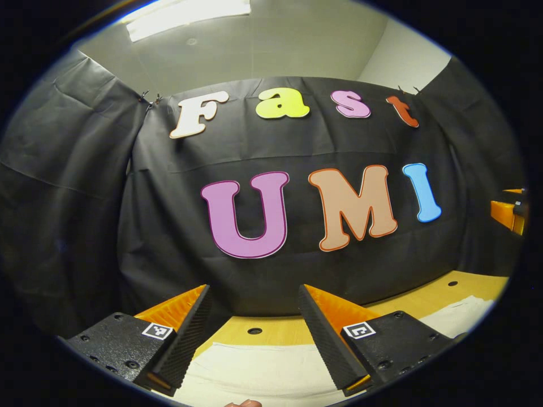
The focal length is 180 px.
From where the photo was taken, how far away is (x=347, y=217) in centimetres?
60.1

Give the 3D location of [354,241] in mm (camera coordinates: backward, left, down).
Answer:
(-597, -303, 152)

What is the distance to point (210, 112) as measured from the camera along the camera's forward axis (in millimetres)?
644

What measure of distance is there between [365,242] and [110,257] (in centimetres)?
100.9

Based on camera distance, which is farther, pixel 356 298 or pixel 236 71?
pixel 236 71

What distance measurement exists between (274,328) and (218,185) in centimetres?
64.2

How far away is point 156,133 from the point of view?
0.641 meters

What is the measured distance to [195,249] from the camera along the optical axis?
1.963 ft

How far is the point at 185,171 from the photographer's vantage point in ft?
2.000

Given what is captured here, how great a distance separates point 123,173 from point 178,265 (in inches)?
20.44

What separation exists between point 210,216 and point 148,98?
1021mm

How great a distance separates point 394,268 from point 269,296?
0.526 metres

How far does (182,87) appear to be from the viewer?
794 millimetres

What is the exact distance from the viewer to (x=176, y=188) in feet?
1.974

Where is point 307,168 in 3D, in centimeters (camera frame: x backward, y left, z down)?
(-62.3, -12.9, -14.0)

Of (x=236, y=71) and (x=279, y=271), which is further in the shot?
(x=236, y=71)

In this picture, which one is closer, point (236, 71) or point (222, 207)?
point (222, 207)

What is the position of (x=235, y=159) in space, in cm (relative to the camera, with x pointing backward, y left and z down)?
(-61.8, 12.8, -17.8)

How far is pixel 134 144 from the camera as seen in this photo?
632 millimetres

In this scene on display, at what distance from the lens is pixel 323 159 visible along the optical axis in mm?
631

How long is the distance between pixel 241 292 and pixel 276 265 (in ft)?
0.607
